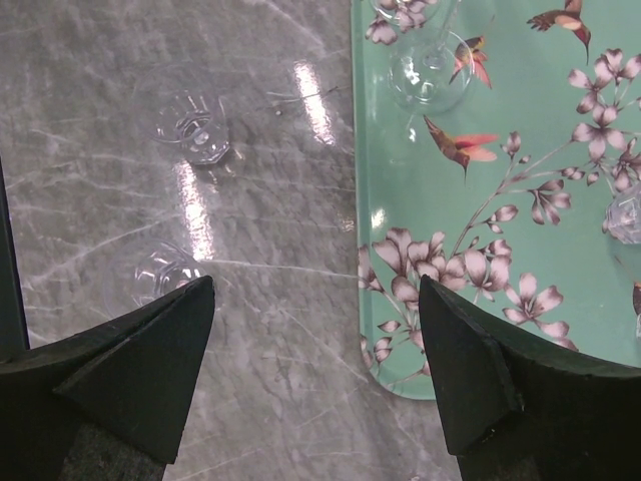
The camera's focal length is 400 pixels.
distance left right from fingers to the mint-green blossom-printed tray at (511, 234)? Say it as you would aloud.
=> Right: one hundred sixty millimetres
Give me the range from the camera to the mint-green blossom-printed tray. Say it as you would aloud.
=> Three hundred thirty-five millimetres
